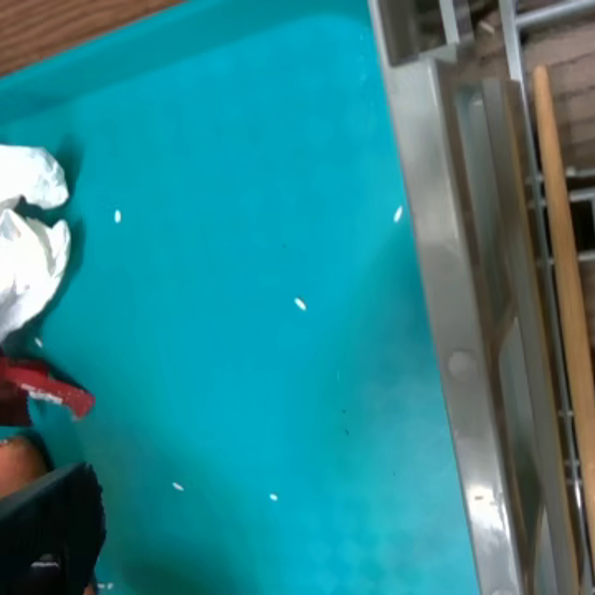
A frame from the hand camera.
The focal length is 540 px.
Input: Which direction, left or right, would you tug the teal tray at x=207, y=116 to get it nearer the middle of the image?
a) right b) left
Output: a
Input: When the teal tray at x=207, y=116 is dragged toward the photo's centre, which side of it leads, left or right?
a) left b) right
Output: b
